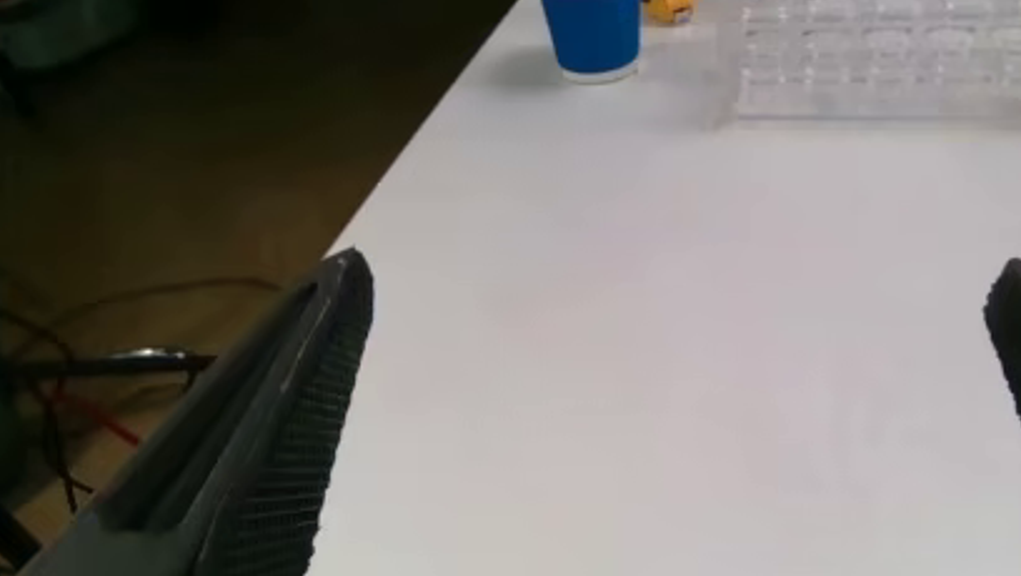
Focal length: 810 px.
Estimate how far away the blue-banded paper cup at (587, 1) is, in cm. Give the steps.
Physical size ~ 6.4 cm
Opposite edges: (541, 1), (639, 1)
Size in pixels = 639 - 541 = 98 px
Depth = focal length * physical size / size in pixels = 810 * 6.4 / 98 = 52.9 cm
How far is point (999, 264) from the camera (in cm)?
37.2
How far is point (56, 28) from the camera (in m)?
2.853
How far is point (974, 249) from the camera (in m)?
0.382
